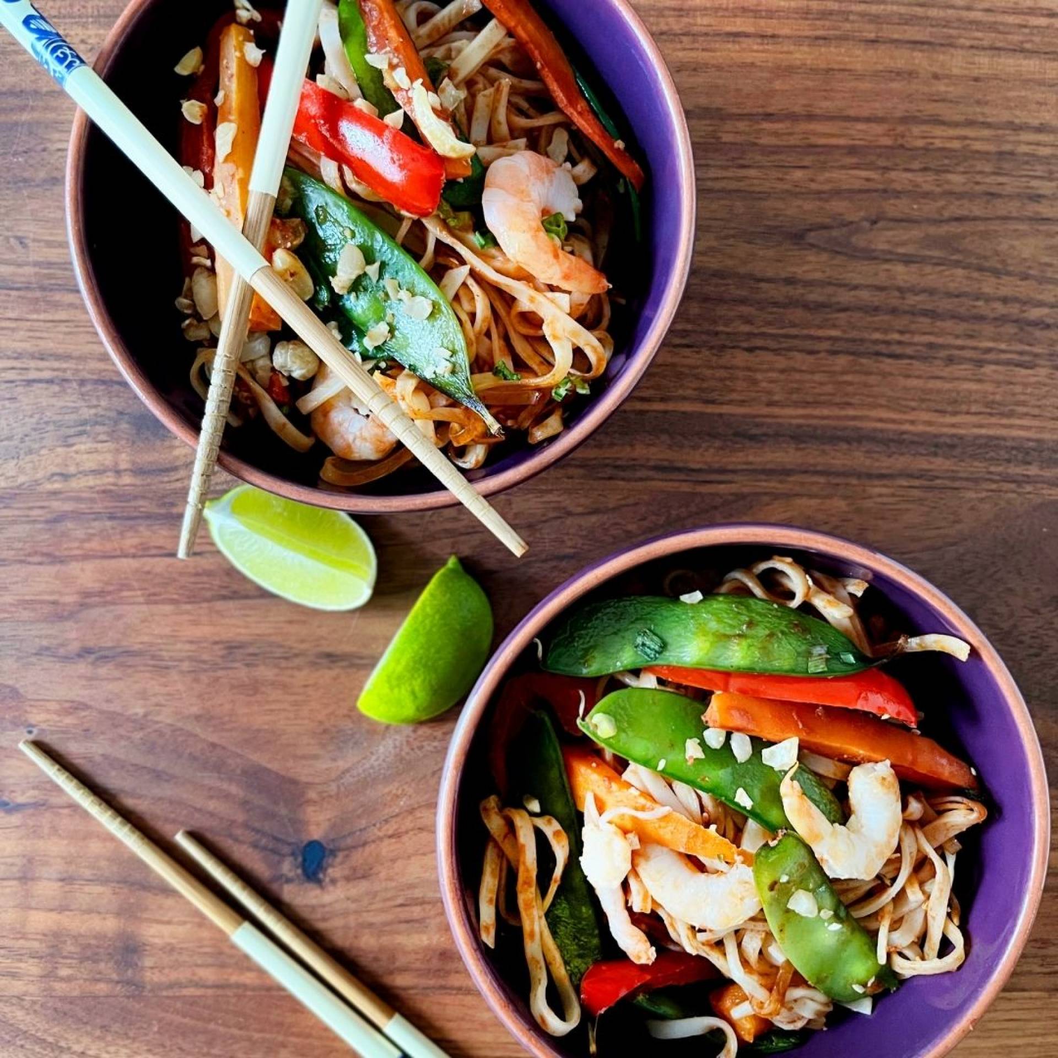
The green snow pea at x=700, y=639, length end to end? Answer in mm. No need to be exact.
76
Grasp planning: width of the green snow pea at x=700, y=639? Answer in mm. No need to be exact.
17
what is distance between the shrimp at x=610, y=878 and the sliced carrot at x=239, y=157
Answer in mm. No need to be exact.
190
